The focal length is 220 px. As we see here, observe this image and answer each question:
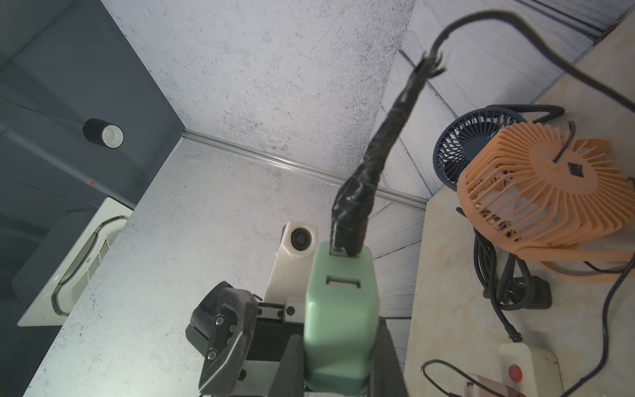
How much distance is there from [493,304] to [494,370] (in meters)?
0.088

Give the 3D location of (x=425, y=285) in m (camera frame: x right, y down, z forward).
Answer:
(0.283, 0.174, 0.568)

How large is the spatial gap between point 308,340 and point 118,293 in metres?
0.815

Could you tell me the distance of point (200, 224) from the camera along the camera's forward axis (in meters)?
0.718

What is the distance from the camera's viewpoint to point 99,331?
0.603 m

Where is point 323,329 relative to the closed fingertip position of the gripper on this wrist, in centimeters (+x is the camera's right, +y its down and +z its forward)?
(-0.2, -1.4, -1.9)

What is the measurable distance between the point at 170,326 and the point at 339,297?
2.375ft

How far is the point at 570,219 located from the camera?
0.616 ft

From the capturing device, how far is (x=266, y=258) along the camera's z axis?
0.685 meters

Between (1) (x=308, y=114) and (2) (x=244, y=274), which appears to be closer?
(1) (x=308, y=114)

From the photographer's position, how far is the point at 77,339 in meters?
0.594

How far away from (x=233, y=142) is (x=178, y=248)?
39.2 cm

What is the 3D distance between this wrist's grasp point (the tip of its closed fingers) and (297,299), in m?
0.100

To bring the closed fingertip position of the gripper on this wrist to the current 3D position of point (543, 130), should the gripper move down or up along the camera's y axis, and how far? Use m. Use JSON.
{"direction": "up", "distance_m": 0.127}

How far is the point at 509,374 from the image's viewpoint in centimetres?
25.4

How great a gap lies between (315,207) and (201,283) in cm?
40.6

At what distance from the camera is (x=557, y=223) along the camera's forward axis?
190 millimetres

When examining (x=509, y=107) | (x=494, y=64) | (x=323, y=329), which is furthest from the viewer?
(x=494, y=64)

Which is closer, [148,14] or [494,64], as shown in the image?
[494,64]

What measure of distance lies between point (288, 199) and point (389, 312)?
0.447 meters

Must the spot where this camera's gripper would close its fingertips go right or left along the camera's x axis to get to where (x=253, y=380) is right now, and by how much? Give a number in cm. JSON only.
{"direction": "left", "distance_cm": 4.7}

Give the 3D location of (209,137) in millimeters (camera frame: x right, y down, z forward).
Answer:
(-397, -262, 840)

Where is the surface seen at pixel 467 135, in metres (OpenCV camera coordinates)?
(0.240, -0.111, 0.348)

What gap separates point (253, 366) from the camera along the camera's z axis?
0.156m

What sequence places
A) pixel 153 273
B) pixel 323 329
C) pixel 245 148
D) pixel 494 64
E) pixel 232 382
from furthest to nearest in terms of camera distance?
pixel 245 148 > pixel 153 273 > pixel 494 64 > pixel 232 382 > pixel 323 329

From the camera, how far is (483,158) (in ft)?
0.778

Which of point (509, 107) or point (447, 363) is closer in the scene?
point (509, 107)
